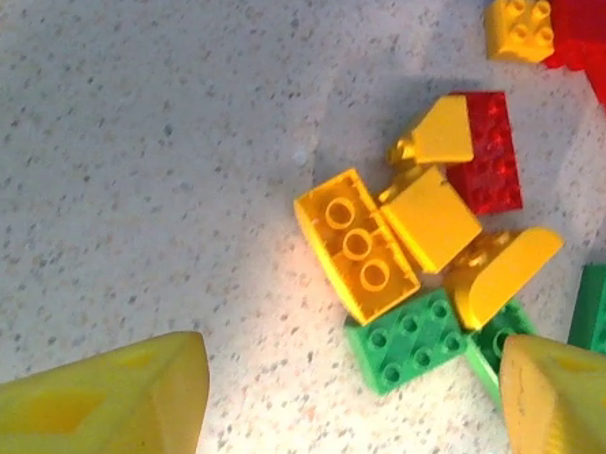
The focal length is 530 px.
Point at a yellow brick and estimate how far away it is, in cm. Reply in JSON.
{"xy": [357, 244], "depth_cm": 24.1}
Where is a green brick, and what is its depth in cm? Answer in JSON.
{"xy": [407, 340], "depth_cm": 24.0}
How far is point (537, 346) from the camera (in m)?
0.082
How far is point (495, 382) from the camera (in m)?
0.246
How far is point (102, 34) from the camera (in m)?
0.248
